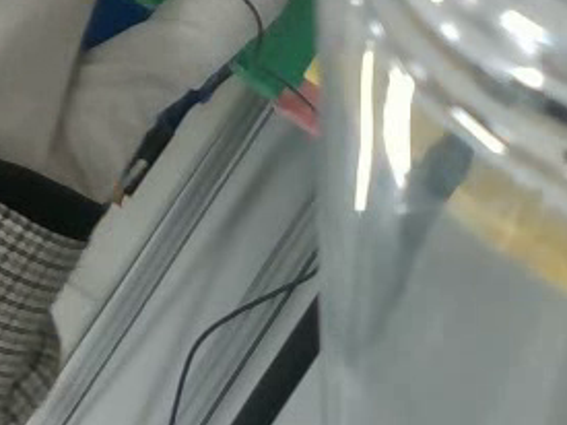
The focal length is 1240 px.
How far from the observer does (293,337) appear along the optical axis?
2.421 feet

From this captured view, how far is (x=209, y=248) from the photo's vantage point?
282.0cm

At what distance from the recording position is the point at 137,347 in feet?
9.299

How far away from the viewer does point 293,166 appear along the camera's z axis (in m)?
2.661

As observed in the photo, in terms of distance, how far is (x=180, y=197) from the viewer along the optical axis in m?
3.216

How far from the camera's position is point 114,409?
8.804ft

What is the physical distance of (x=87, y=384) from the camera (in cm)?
296.9

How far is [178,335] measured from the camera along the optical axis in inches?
103.40
